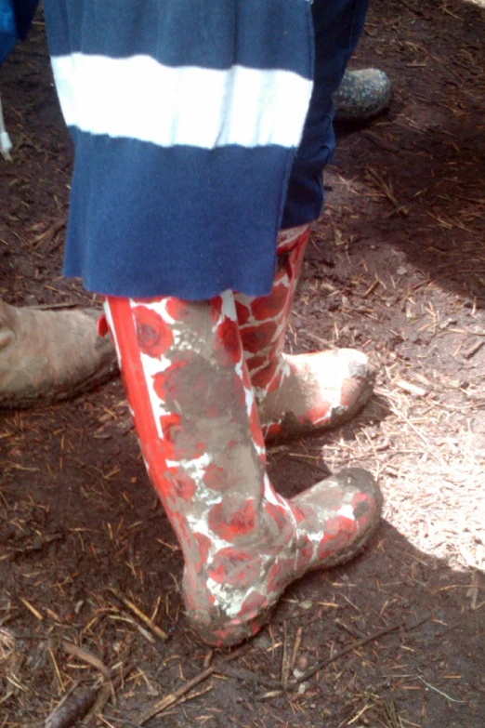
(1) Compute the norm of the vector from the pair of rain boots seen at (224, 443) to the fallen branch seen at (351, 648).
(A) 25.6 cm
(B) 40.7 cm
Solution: A
